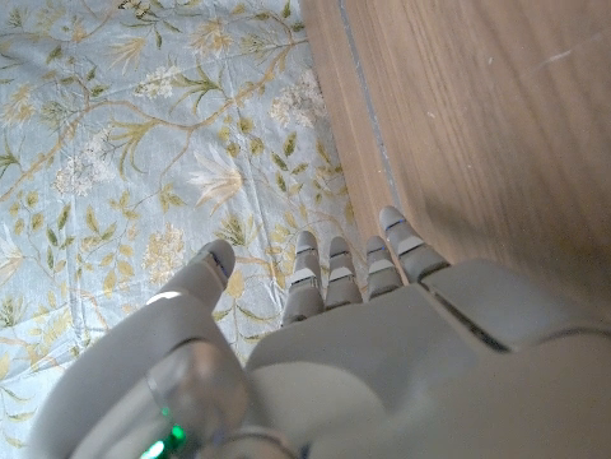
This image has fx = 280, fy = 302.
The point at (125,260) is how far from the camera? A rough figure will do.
48 cm
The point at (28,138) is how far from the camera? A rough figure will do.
58 cm
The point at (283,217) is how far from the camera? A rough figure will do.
51 cm
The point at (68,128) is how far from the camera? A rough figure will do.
57 cm
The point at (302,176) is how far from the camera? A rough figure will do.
53 cm
